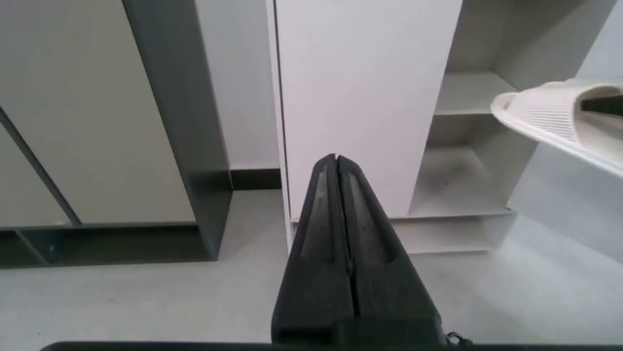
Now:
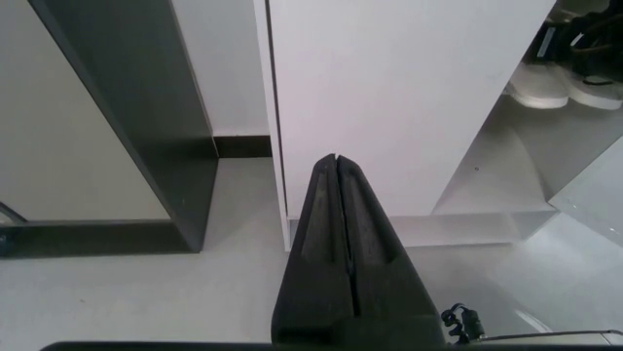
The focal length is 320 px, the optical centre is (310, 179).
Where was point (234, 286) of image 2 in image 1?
[244, 288]
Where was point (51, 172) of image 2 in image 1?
[113, 175]
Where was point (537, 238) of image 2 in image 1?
[510, 248]
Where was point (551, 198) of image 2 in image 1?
[507, 202]
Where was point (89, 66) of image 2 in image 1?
[159, 91]
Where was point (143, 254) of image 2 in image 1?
[166, 264]
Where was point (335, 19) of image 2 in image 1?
[320, 56]
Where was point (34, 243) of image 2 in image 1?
[76, 253]
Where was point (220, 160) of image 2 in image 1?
[234, 192]
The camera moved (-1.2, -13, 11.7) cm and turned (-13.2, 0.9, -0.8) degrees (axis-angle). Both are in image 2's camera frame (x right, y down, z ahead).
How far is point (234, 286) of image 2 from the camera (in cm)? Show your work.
Same point in image 1: (244, 288)
Lens distortion: small
With the camera's turn undone = (244, 288) rotated by (13.2, -0.9, 0.8) degrees = (241, 210)
Parallax in y = 210 - 286 = -76 px
Pixels from centre = 210 - 179 = 31 px
Depth = (focal length * move down - pixels from centre * move ahead) / parallax = (320 * (-13) - 31 * 11.7) / (-76) = (-4160 - 362.7) / (-76) = -4522.7 / (-76) = 59.5 cm
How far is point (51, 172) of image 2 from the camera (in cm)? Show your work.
Same point in image 1: (113, 175)
Lens distortion: small
With the camera's turn undone = (113, 175) rotated by (13.2, -0.9, 0.8) degrees = (100, 96)
Parallax in y = 96 - 172 = -76 px
Pixels from centre = 96 - 179 = -83 px
Depth = (focal length * move down - pixels from centre * move ahead) / parallax = (320 * (-13) - (-83) * 11.7) / (-76) = (-4160 - (-971.1)) / (-76) = -3188.9 / (-76) = 42.0 cm
